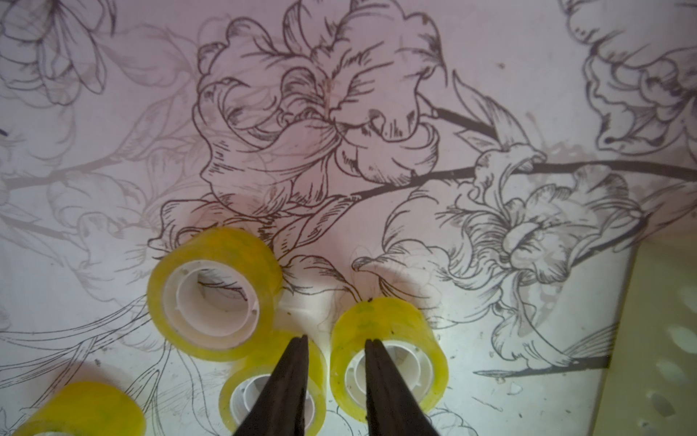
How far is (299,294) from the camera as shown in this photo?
0.349 ft

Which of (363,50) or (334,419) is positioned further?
(334,419)

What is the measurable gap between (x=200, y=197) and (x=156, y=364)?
3.27 inches

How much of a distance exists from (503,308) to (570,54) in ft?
0.308

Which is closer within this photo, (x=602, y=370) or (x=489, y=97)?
(x=489, y=97)

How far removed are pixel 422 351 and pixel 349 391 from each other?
0.031 metres

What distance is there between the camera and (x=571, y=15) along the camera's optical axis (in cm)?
8.0

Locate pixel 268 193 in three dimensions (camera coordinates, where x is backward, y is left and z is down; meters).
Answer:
(-0.095, 0.027, -0.007)

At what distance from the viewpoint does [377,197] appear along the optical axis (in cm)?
9.6

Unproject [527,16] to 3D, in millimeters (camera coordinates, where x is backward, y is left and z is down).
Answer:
(-80, -63, -60)

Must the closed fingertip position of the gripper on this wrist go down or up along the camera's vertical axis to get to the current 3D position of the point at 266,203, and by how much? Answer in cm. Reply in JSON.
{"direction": "up", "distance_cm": 5.4}

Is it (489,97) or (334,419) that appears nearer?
(489,97)

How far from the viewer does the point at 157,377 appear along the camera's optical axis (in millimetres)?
118

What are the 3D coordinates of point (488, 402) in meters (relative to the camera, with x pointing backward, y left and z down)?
(-0.122, -0.076, 0.089)

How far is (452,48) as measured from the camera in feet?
0.269

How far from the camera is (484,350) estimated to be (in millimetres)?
114

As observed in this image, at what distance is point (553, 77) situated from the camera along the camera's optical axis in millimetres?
84

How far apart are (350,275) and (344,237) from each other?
0.017 meters

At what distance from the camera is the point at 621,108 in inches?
3.43

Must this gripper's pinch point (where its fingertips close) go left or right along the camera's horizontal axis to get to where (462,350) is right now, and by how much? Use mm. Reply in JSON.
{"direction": "right", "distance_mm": 59}

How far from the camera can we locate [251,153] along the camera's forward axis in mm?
91

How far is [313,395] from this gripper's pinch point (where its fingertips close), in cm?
2.3

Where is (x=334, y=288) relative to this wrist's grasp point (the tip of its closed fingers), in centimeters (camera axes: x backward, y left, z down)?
(-1.1, 0.1, -2.0)

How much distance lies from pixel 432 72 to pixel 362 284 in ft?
0.263

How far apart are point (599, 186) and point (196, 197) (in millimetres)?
157
